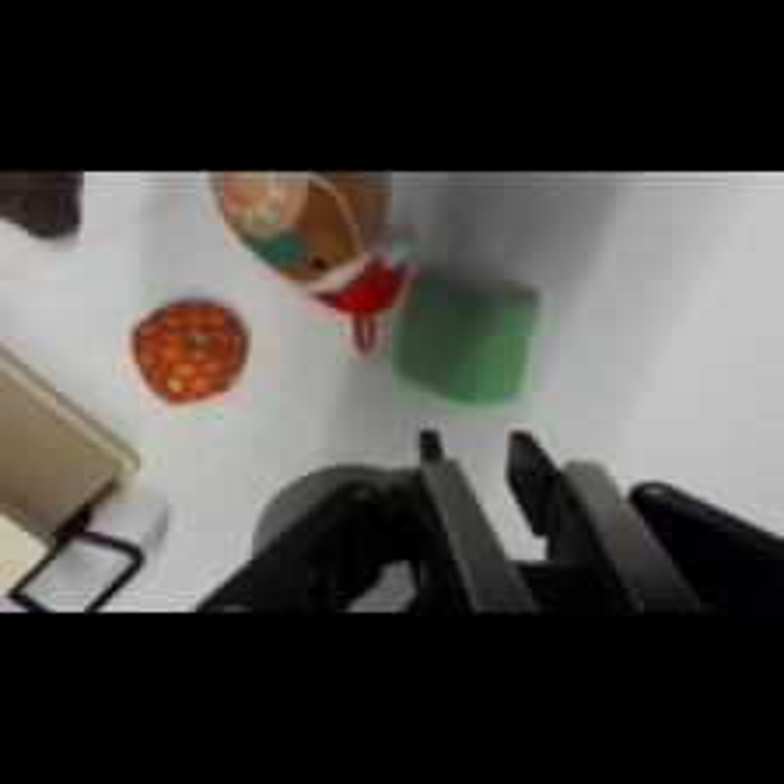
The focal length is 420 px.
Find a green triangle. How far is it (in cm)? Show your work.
Pixel: (467, 337)
Edges: (404, 325), (527, 353)
Size in pixels = √((527 − 404)² + (353 − 325)²) = 126 px
Real size ≈ 9.1 cm
Distance from the camera = focal length × real size / size in pixels = 420 × 9.1 / 126 = 30.3 cm
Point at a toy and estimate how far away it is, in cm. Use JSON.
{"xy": [316, 225], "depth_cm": 22.6}
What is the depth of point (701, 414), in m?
0.355
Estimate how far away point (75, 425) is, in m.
0.324
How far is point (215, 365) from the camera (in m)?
0.278
